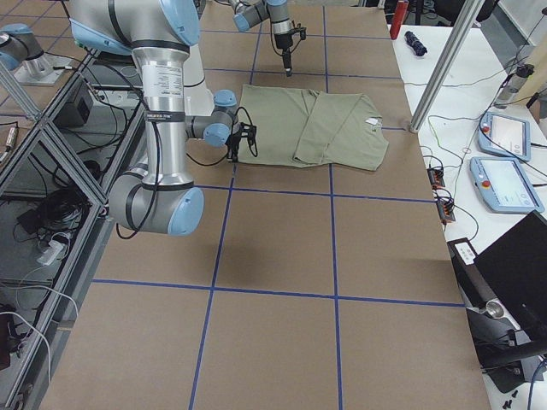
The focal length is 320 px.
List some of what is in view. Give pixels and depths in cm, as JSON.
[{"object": "white shirt hang tag", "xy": [371, 120], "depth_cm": 147.3}, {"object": "folded dark blue umbrella", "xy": [420, 49], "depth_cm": 196.7}, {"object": "black monitor with stand", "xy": [502, 284], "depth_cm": 92.8}, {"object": "red cylinder tube", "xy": [400, 13], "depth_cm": 197.8}, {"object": "aluminium frame rack", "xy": [65, 112], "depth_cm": 239.1}, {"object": "orange black electronics board", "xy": [445, 205], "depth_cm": 128.4}]
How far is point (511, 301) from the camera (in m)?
0.91
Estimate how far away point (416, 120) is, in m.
1.38
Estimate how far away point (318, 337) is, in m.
0.94
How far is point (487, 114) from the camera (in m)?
1.62
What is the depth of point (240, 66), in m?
1.74
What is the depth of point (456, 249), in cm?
114.4
